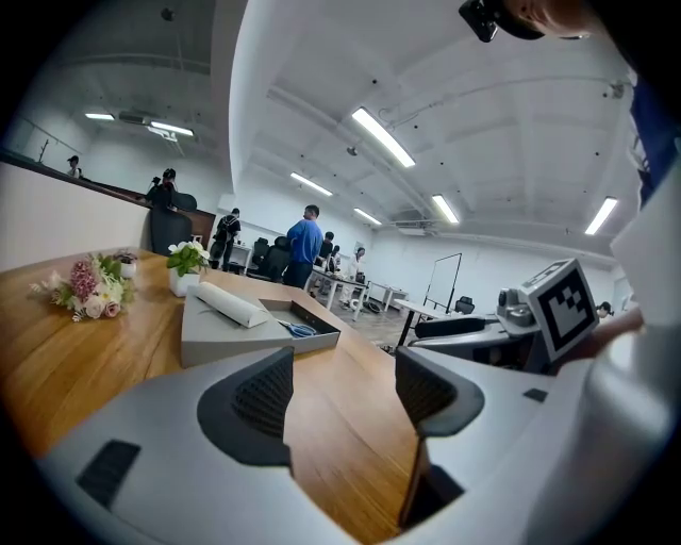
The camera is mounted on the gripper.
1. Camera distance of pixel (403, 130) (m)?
2.23 meters
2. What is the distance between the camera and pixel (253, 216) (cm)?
429 centimeters
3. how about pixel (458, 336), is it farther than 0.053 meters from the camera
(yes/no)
Yes
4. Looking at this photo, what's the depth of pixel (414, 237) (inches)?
215 inches
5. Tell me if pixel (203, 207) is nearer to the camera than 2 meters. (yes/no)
No
